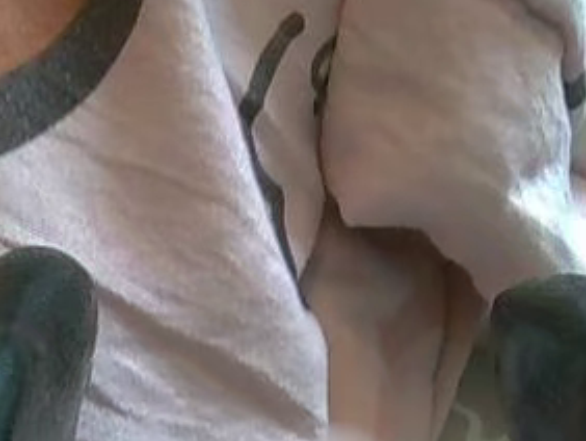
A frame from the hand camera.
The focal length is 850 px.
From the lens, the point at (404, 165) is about 0.150 m away.
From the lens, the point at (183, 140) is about 0.121 m away.
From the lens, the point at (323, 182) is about 0.154 m away.
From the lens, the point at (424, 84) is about 0.150 m away.
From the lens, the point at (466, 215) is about 0.153 m away.
